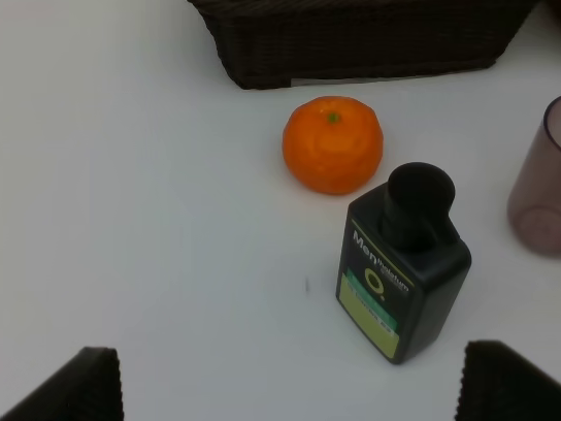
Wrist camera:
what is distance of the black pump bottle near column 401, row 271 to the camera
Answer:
about 12.6 in
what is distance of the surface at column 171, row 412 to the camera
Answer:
about 14.5 in
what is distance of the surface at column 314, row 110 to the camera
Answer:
about 17.9 in
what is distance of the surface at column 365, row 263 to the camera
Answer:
about 13.7 in
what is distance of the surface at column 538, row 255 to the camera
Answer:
about 17.3 in
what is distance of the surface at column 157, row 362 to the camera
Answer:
about 15.2 in
